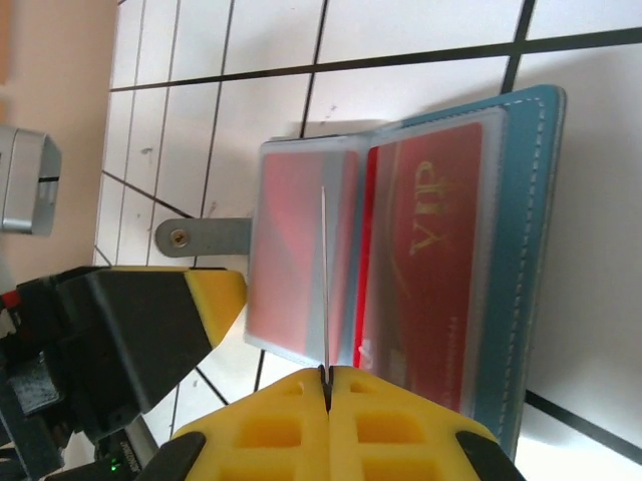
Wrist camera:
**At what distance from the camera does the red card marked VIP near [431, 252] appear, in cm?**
About 11.7 centimeters from the camera.

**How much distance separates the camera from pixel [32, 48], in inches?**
Roughly 19.0 inches from the viewpoint.

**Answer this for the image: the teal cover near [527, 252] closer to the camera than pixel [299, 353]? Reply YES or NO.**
YES

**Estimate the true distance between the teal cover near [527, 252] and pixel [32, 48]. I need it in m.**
My estimate is 0.609 meters.

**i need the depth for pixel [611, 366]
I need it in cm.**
About 10.0 centimeters.

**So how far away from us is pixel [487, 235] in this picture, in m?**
Its depth is about 0.103 meters.

